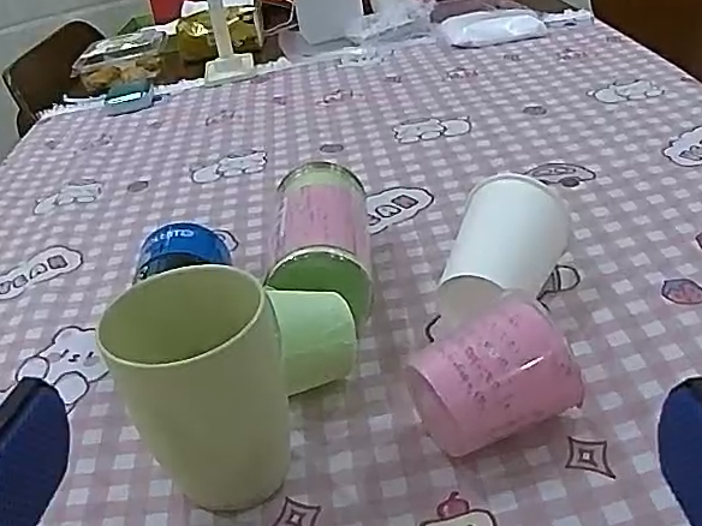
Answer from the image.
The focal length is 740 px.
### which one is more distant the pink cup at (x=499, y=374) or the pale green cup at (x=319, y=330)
pale green cup

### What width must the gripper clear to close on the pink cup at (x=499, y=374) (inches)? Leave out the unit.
3.0

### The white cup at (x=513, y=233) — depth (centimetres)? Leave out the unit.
42.8

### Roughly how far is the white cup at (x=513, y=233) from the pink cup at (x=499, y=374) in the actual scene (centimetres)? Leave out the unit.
11.7

